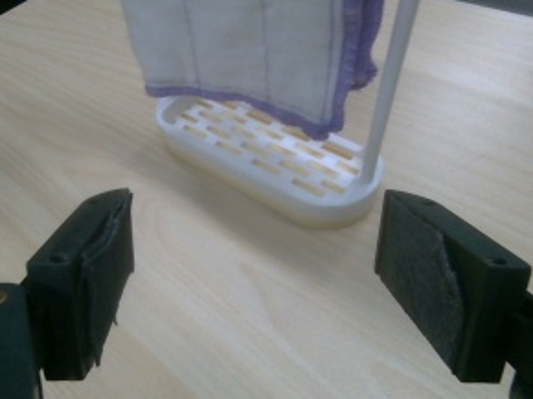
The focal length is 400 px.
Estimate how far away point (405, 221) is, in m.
0.088
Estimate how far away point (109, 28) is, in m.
0.424
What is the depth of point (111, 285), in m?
0.081
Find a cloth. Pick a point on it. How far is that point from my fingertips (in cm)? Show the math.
Where the fingertips would meet: pixel (249, 210), depth ≈ 11.2 cm
Cloth: pixel (254, 35), depth ≈ 18.2 cm
Forward = object depth − fingertip depth = 18.2 − 11.2 = 7.0 cm
Right of the fingertips ≈ 0.8 cm
Down from the fingertips ≈ -7.5 cm
Total distance = √(forward² + right² + down²) = √(7.0² + 0.8² + (-7.5)²) = 10.3 cm
